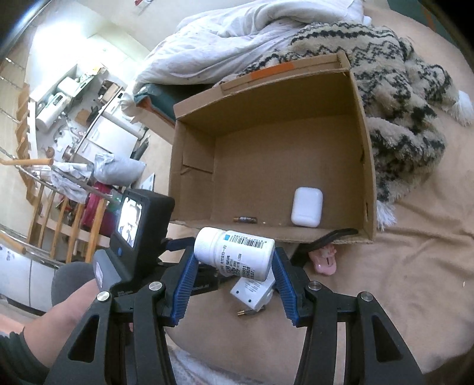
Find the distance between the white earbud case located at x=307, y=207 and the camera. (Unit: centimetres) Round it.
approximately 24 cm
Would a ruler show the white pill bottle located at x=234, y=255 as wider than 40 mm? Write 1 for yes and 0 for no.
0
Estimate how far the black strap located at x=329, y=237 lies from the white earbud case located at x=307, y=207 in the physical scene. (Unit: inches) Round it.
approximately 4 in
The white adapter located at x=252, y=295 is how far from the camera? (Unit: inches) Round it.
approximately 8 in
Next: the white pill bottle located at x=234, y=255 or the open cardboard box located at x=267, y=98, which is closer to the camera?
the white pill bottle
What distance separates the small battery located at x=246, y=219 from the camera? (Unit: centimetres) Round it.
approximately 30 cm
